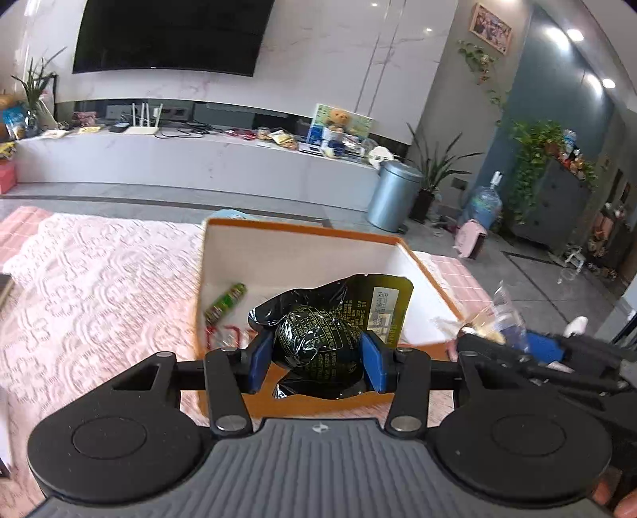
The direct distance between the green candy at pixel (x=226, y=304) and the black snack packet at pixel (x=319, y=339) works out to 263 millimeters.
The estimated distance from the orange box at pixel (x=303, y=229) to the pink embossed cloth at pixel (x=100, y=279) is 308 millimeters.
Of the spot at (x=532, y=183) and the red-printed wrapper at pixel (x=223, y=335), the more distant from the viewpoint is the spot at (x=532, y=183).
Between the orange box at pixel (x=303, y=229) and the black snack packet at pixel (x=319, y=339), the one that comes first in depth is the black snack packet.
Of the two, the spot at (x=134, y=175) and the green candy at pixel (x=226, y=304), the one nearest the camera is the green candy at pixel (x=226, y=304).
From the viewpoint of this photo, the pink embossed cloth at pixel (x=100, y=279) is 346 millimeters away.
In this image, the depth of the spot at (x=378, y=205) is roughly 1719 millimeters.
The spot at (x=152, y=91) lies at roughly 1318 millimeters from the camera.
